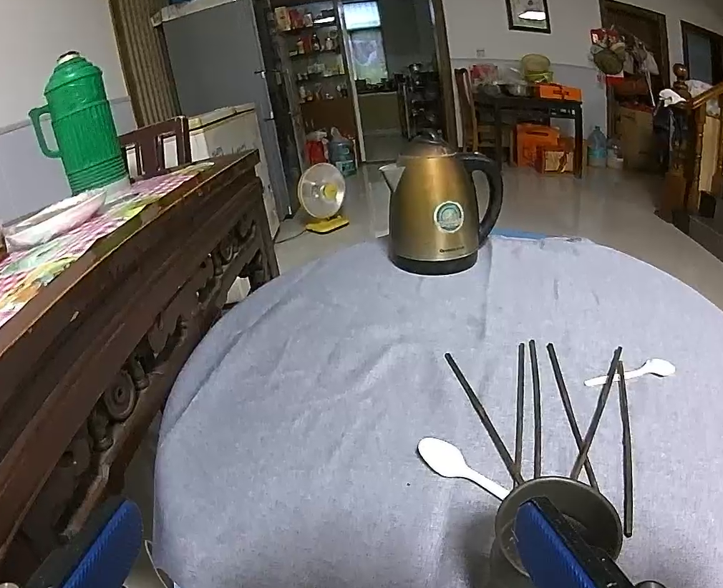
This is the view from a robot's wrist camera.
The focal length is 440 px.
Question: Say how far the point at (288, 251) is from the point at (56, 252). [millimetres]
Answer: 2092 mm

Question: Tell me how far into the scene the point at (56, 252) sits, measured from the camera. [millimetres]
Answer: 481 mm

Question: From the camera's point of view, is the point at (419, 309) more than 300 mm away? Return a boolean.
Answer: true

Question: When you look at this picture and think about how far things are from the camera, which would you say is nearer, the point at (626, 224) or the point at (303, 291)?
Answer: the point at (303, 291)

